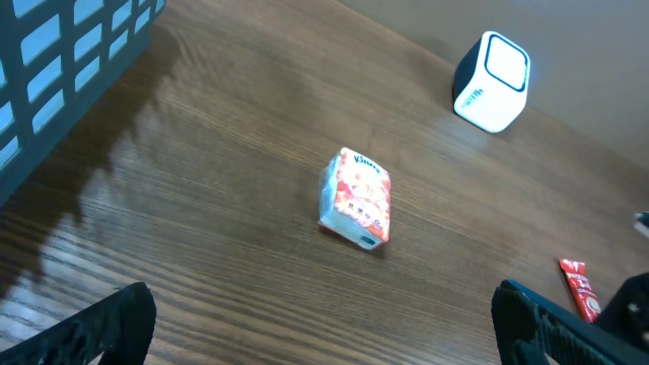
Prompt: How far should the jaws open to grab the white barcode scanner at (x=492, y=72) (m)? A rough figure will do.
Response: Approx. 0.11 meters

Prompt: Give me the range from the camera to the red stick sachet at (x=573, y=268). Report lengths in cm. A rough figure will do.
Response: Approx. 37 centimeters

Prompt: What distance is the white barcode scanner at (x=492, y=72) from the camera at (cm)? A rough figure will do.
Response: Approx. 45 centimeters

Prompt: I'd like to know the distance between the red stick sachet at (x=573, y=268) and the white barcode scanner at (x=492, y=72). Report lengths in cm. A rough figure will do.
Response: Approx. 27 centimeters

